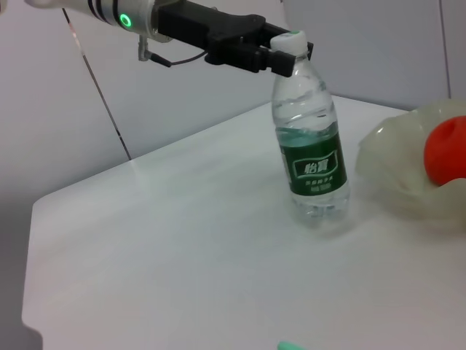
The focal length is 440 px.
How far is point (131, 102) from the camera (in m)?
0.857
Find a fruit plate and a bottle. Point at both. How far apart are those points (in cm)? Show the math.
Fruit plate: at (390, 157), depth ≈ 50.4 cm
Bottle: at (303, 107), depth ≈ 42.2 cm
Difference across the image ≈ 12.0 cm
Depth difference = 50.4 - 42.2 = 8.2 cm
Distance = √(difference across the image² + depth difference²) = √(12.0² + 8.2²) = 14.5 cm
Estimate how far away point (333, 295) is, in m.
0.377
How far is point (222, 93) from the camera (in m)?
0.917
